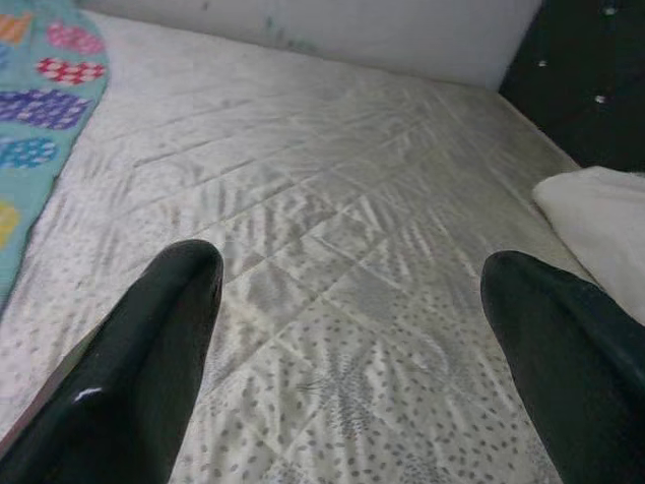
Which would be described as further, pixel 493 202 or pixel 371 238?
pixel 493 202

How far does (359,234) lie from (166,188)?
1.020 ft

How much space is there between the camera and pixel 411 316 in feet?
1.83

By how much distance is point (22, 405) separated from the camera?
1.219ft

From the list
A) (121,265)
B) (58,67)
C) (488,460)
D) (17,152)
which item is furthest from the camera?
(58,67)

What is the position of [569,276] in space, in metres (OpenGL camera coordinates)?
(0.049, -0.007, -0.081)

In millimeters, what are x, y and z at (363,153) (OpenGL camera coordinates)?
(88, 190, -875)

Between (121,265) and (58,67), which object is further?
(58,67)

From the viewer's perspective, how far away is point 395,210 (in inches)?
29.18

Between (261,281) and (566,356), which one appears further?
(261,281)

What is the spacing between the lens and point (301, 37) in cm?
125.8

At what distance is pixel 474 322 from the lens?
578 millimetres

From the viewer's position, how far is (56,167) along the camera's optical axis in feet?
2.02

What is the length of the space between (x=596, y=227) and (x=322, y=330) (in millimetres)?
581

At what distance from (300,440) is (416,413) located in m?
0.14

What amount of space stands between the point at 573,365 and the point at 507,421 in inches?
18.74

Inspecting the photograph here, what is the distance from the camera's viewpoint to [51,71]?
2.666 ft

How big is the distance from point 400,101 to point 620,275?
28.03 inches

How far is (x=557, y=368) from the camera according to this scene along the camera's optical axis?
7.4 cm

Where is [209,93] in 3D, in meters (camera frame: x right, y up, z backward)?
(-0.251, 0.332, -0.916)

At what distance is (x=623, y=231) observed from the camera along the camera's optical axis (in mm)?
714

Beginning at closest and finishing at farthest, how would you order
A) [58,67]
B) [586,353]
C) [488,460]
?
1. [586,353]
2. [488,460]
3. [58,67]

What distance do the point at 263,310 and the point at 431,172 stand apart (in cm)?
54.5
